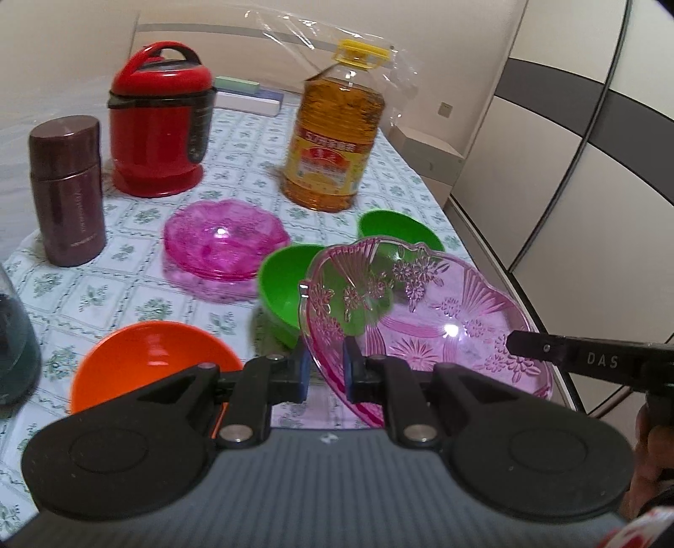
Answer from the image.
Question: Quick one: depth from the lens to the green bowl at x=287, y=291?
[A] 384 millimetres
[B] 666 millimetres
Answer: A

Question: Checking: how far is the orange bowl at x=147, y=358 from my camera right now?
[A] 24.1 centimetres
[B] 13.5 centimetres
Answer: A

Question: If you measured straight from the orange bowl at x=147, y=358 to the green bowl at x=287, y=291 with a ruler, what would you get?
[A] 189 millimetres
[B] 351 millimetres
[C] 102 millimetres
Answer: A

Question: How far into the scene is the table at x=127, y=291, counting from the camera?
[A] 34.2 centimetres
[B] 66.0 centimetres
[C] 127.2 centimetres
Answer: A

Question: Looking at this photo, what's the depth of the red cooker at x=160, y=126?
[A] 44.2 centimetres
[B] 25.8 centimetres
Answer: A

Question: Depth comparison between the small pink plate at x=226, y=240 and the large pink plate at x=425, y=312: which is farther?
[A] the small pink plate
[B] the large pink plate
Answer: A

